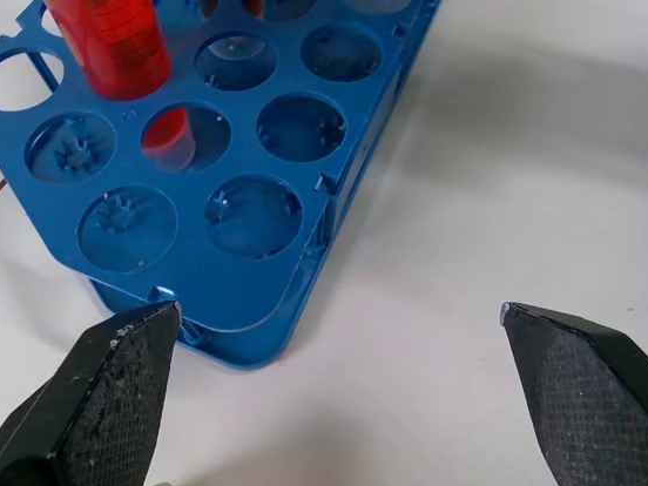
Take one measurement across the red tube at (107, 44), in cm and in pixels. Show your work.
Real size ≈ 2.6 cm
Opposite edges: (75, 54), (160, 28)
Apparent size = √((160 - 75)² + (54 - 28)²) = 89 px
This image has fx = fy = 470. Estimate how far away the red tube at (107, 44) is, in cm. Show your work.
Distance = focal length × real size / apparent size = 470 × 2.6 / 89 = 13.7 cm
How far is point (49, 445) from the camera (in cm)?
5.6
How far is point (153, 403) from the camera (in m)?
0.085
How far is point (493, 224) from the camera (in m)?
0.184
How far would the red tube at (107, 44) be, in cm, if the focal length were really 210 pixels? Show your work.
Distance = focal length × real size / apparent size = 210 × 2.6 / 89 = 6.1 cm
